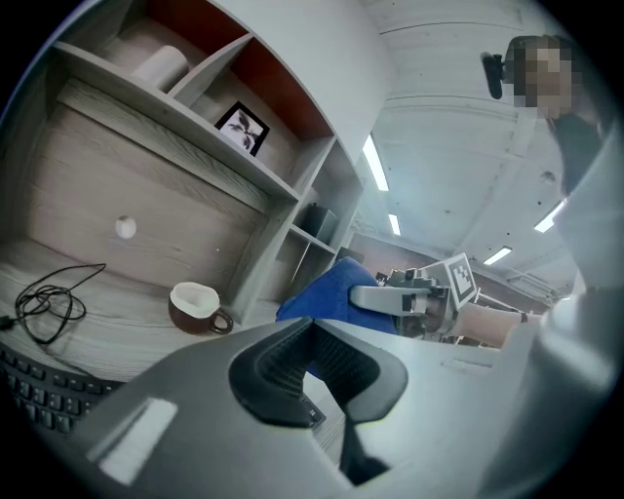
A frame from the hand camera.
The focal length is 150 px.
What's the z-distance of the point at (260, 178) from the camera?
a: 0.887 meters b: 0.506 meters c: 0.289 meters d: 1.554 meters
c
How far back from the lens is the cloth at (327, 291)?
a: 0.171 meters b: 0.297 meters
a
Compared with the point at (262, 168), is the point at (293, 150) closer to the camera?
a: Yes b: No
b
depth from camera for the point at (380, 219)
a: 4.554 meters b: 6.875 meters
a
